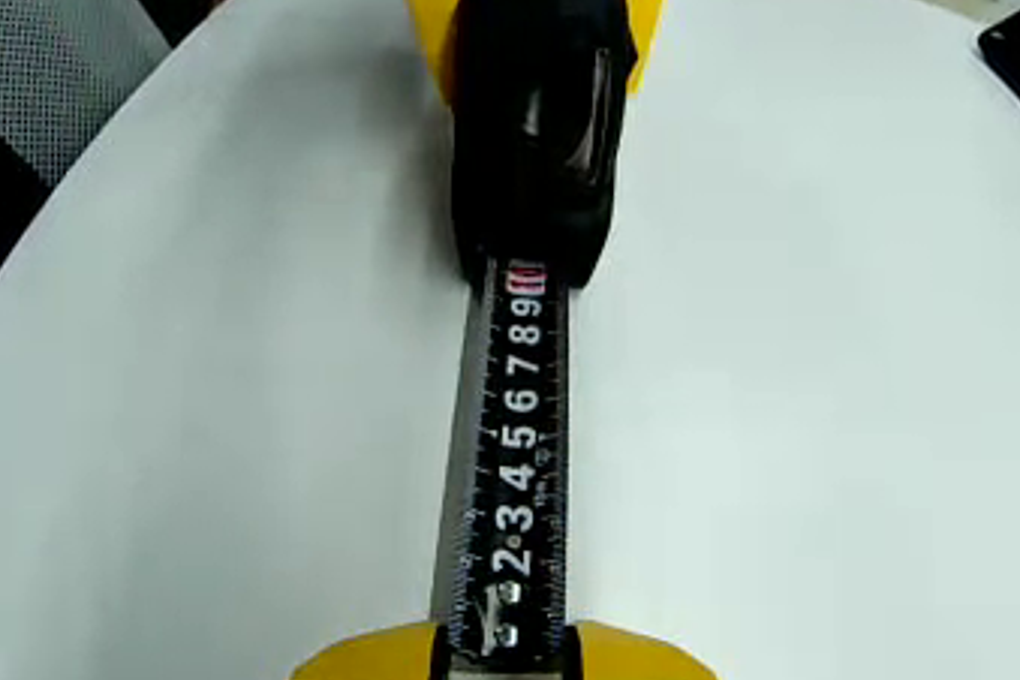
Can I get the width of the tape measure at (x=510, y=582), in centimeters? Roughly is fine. 2 cm.
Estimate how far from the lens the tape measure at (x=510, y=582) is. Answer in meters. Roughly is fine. 0.12 m.
